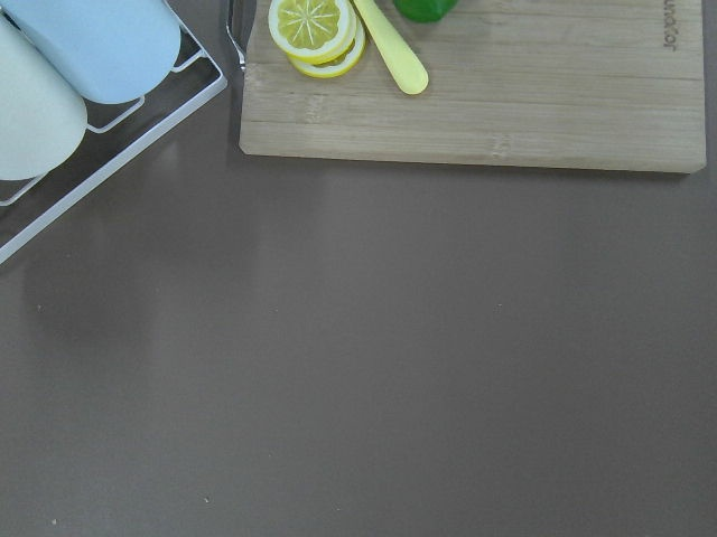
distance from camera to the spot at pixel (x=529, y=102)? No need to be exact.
About 37 centimetres
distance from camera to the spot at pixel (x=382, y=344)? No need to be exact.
About 37 centimetres
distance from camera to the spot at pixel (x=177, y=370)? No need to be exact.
About 37 centimetres
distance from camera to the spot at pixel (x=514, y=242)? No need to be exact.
About 38 centimetres
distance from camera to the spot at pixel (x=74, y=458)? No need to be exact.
About 37 centimetres
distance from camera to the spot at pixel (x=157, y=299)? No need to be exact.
About 38 centimetres
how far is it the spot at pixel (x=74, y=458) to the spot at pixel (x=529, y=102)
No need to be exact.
About 41 centimetres
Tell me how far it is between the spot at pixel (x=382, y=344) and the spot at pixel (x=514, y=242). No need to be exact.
About 12 centimetres
